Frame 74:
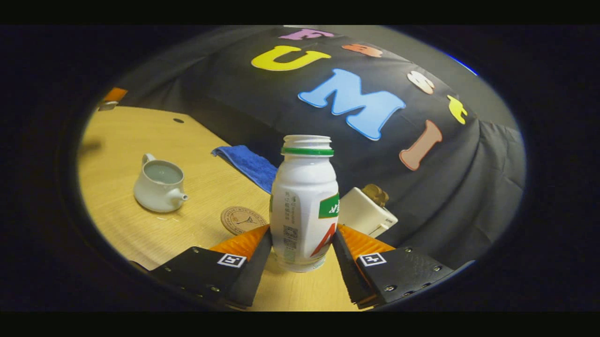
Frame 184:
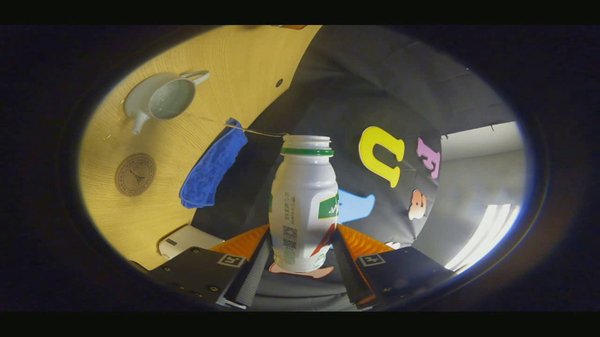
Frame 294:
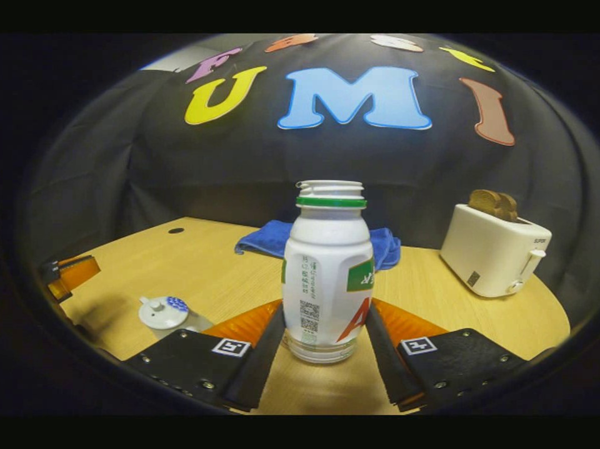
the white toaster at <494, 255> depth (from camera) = 0.193 metres.
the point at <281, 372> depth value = 0.136 metres.
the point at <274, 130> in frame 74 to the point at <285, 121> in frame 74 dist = 0.056 metres.
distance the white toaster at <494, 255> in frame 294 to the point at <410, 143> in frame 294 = 0.326 metres.
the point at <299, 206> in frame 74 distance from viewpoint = 0.104 metres.
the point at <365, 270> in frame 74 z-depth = 0.064 metres.
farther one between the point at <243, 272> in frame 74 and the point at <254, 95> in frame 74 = The point at <254, 95> in frame 74.
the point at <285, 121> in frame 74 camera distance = 0.496 metres.
